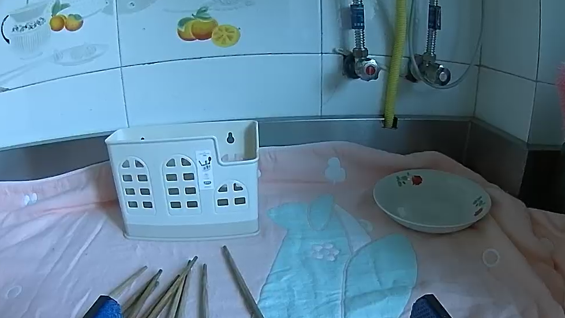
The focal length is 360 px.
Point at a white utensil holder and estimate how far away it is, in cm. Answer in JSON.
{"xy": [185, 180], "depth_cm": 43.4}
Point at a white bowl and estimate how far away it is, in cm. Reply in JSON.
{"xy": [429, 200], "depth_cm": 52.0}
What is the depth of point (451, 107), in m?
0.601
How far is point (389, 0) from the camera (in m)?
0.508
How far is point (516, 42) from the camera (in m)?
0.448
